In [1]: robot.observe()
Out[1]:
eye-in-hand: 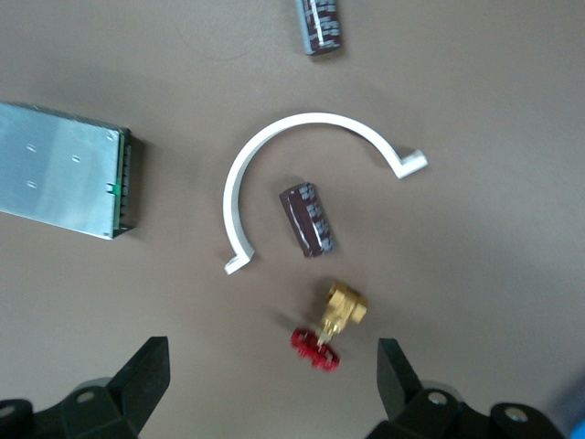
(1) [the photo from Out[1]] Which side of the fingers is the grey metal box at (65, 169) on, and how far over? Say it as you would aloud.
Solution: Nineteen centimetres to the left
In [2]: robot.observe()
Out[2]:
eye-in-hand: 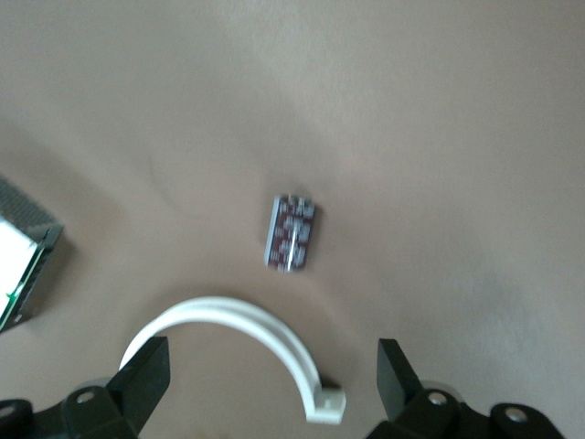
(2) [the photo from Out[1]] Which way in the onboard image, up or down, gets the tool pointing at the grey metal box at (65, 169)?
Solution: Up
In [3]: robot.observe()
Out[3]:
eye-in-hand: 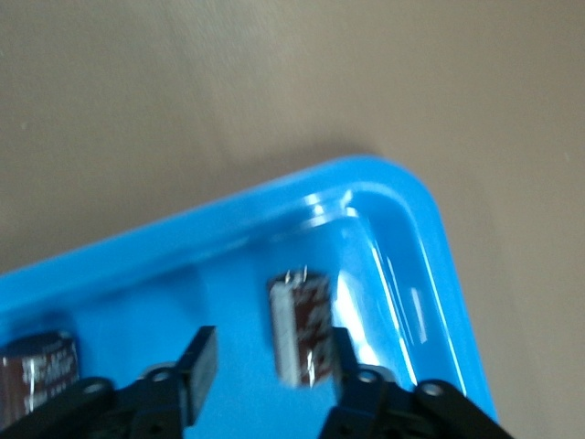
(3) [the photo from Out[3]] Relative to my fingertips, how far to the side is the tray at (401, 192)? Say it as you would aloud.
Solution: Five centimetres to the right
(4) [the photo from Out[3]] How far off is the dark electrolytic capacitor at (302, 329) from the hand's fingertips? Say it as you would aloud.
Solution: Three centimetres
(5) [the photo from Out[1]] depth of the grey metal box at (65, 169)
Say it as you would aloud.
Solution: Thirty centimetres
